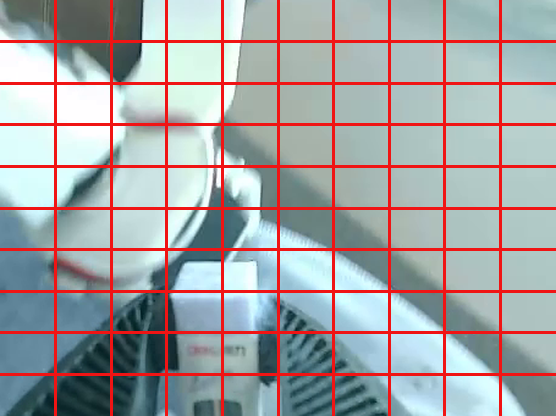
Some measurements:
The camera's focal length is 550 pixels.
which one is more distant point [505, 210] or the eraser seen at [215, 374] Point [505, 210].
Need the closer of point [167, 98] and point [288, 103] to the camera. Point [167, 98].
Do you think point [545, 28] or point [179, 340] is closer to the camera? Point [179, 340].
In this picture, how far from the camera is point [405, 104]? 53.0 cm.
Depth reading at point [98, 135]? 11.9 cm.
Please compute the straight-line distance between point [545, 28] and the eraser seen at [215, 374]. 40.4 cm.
